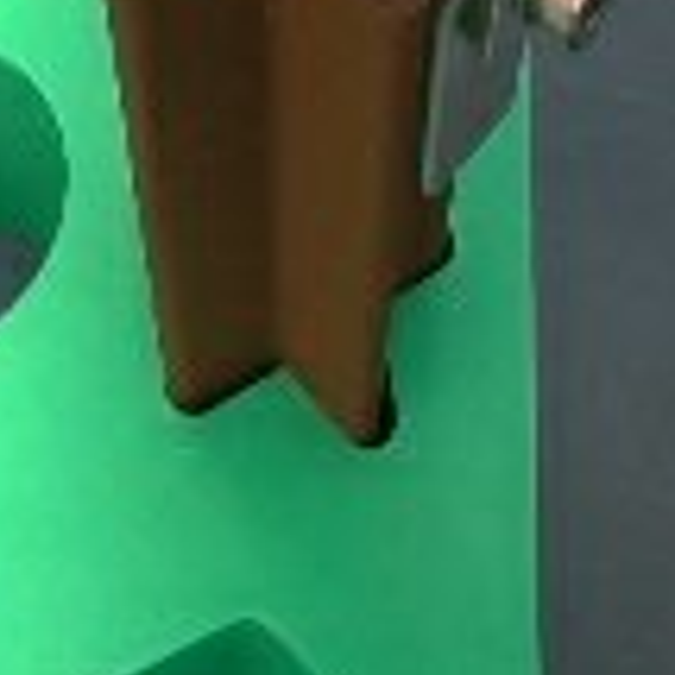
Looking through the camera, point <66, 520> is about 0.157 meters away.
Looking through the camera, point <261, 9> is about 0.118 meters away.
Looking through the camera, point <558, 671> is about 0.211 meters away.
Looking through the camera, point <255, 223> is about 0.142 meters away.
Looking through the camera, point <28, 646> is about 0.149 meters away.
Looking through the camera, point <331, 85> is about 0.119 meters away.
